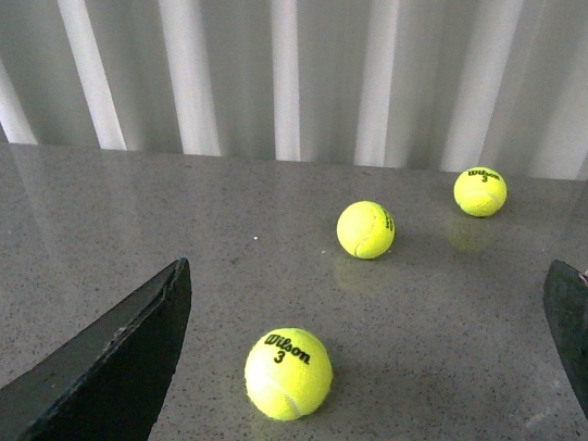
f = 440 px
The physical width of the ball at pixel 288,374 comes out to 2.7 inches.
